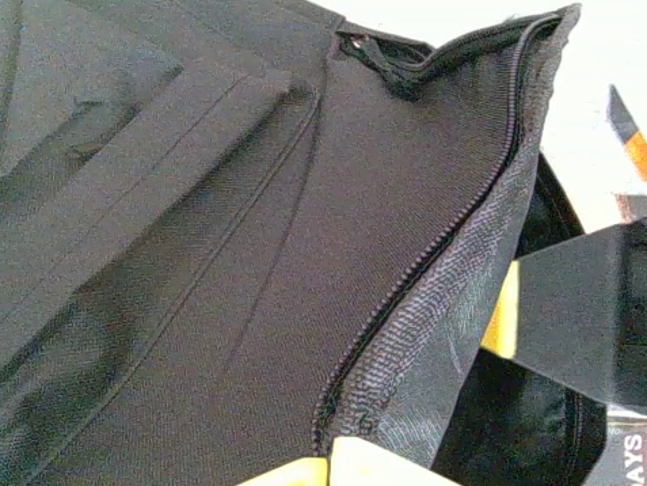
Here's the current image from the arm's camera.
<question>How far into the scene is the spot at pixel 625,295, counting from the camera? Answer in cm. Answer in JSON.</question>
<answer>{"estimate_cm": 17.2}</answer>
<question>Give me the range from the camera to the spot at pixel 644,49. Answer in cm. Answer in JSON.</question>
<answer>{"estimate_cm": 56.6}</answer>
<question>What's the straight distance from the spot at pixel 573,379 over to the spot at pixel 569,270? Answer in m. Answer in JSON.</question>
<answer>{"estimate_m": 0.036}</answer>
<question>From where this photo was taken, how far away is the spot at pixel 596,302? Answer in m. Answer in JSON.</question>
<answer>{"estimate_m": 0.173}</answer>
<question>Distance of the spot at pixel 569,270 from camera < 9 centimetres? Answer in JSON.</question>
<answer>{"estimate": false}</answer>
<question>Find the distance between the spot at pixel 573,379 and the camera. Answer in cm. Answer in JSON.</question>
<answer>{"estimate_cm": 17.1}</answer>
